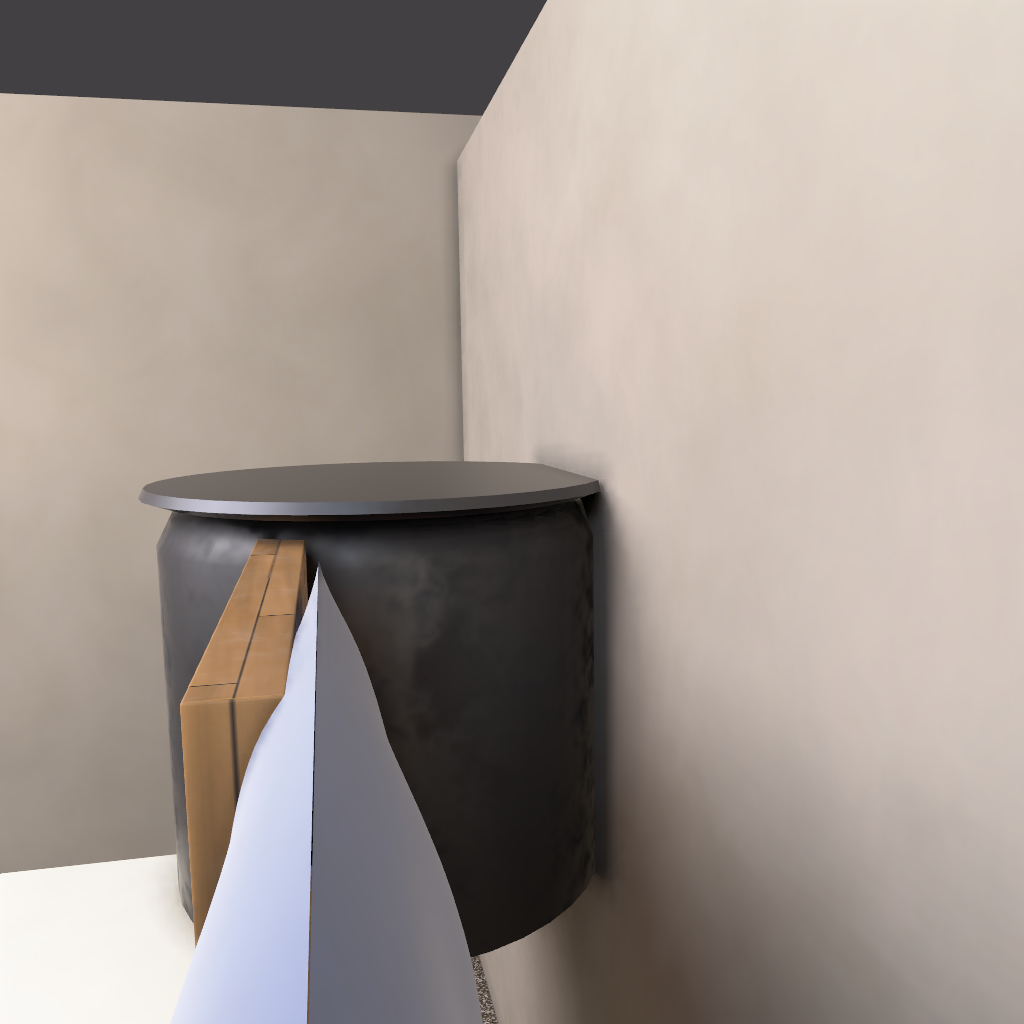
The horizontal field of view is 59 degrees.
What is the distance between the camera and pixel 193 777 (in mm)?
439

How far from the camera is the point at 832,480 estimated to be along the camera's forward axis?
590 mm

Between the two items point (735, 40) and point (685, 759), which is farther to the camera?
point (685, 759)

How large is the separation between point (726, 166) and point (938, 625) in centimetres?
41.2

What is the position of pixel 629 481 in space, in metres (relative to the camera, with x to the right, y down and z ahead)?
(0.127, -0.033, 0.984)

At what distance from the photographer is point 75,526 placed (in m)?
1.993

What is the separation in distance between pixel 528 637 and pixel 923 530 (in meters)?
0.559

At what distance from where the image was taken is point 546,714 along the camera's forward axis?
40.72 inches

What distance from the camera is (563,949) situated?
137.0 cm

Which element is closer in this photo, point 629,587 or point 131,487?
point 629,587

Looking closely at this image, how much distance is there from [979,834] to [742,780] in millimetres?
282

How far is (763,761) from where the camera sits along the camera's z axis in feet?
2.303

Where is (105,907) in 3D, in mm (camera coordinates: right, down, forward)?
(-499, 485, 1114)

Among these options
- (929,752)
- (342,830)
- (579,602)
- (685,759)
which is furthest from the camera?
(579,602)

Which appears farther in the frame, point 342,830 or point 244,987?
point 342,830

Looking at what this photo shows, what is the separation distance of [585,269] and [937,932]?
821mm

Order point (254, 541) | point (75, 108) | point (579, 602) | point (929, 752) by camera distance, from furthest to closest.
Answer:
point (75, 108), point (579, 602), point (254, 541), point (929, 752)

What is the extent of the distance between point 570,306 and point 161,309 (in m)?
1.165

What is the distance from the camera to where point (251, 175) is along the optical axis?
1.981m

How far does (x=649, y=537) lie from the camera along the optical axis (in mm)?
930

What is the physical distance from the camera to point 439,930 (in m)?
0.337

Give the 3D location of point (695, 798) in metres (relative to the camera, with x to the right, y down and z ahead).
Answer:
(0.169, 0.264, 0.839)

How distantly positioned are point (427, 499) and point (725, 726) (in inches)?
14.19
